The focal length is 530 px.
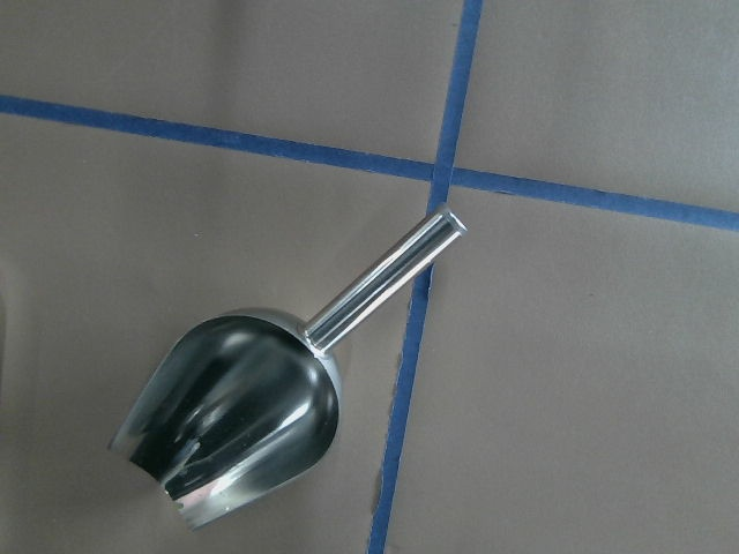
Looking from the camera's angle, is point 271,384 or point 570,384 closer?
point 271,384

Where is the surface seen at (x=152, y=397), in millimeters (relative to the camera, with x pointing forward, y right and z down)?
(290, -118, 66)

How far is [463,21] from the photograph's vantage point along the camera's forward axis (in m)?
0.289

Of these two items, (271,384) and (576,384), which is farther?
(576,384)

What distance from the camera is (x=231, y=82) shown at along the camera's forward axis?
0.974ft

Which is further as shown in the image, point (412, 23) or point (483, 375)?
point (483, 375)

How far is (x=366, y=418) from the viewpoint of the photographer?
318 mm

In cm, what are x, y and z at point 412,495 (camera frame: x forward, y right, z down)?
(32.3, 2.5, 13.3)

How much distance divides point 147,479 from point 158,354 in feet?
0.261

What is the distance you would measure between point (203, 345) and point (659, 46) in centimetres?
29.2

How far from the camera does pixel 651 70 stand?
0.289 meters

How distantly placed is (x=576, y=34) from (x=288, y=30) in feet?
0.514

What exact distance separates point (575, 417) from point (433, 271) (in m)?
0.120

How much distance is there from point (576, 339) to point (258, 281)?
0.615 ft

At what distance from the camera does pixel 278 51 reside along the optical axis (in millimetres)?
294

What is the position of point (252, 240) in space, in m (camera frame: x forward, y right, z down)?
(0.308, -0.068, -0.020)

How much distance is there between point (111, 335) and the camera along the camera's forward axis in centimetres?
31.7

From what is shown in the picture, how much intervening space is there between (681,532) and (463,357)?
0.171 meters

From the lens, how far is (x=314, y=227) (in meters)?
0.305

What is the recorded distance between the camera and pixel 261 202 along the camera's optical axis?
11.99 inches

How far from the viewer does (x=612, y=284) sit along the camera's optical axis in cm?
30.3
